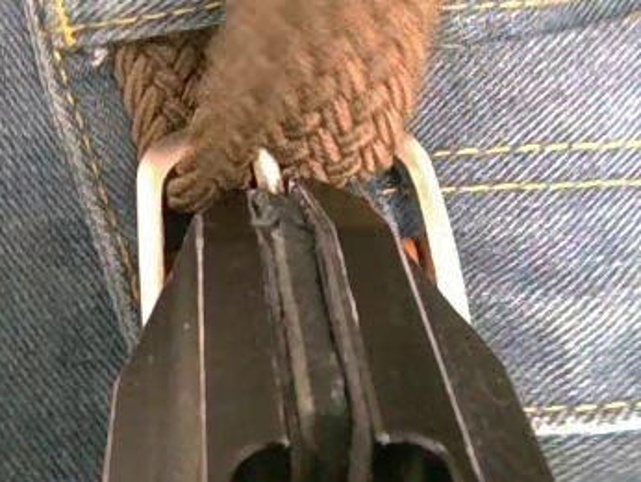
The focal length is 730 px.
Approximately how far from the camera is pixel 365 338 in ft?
0.21

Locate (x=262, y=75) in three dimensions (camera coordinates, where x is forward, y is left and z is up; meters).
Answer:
(0.082, 0.007, 0.019)

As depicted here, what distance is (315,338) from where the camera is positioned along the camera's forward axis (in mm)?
66

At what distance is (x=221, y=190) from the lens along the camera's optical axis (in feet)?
0.28

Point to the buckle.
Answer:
[156, 184]

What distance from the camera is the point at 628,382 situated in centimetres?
10.4

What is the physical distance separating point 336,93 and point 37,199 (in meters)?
0.04

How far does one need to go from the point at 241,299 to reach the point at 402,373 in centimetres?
1.5

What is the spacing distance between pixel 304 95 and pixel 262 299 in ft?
0.09

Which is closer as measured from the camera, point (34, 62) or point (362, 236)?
point (362, 236)

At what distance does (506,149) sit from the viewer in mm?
110

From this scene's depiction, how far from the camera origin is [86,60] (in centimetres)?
9.6

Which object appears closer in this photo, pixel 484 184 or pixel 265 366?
pixel 265 366

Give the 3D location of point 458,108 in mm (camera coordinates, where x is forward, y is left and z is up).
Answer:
(110, -20, 20)

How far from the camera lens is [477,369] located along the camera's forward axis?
0.215ft

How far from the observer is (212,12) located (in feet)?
0.30
